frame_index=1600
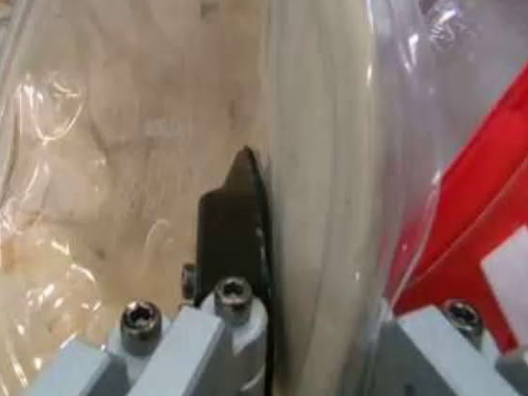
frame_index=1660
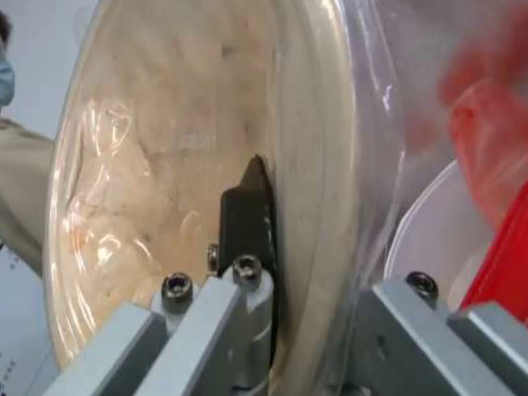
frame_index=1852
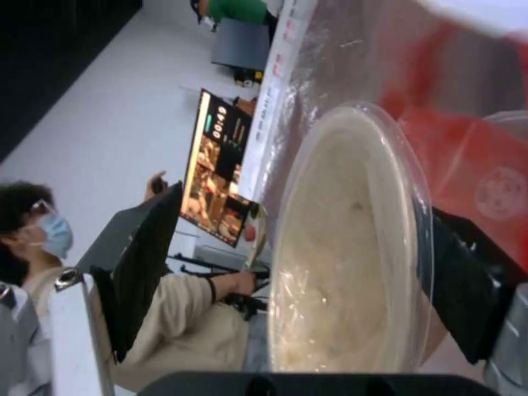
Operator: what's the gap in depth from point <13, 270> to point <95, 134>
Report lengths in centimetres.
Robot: 266.2
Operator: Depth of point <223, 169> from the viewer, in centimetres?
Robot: 138.2
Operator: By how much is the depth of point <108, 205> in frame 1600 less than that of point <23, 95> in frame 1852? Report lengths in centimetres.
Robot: 313.9
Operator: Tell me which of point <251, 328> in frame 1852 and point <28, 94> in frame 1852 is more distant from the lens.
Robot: point <28, 94> in frame 1852
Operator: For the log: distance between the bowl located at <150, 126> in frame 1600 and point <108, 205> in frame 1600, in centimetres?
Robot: 3.2
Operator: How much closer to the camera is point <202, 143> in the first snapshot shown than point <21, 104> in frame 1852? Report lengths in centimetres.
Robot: 312.1
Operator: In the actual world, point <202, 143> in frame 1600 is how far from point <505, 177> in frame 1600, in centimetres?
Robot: 13.4
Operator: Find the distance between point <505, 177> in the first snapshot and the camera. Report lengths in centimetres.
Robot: 21.0
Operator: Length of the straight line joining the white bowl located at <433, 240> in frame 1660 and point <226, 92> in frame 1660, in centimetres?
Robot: 32.1
